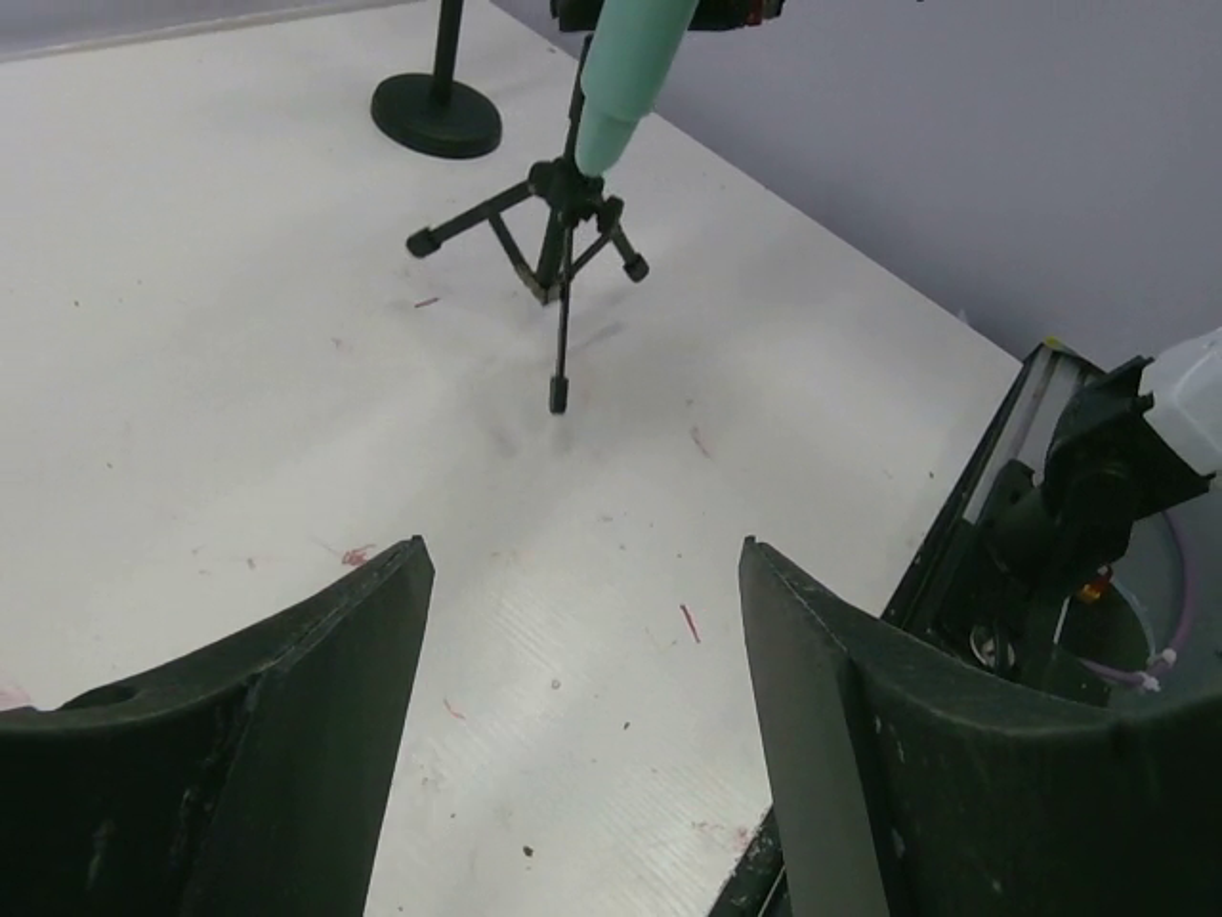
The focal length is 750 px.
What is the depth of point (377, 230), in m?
0.54
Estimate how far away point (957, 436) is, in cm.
59.2
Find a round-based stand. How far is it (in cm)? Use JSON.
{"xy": [461, 128], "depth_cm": 62.2}
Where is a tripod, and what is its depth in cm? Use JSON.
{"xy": [575, 199], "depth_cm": 40.9}
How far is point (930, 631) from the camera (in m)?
0.46
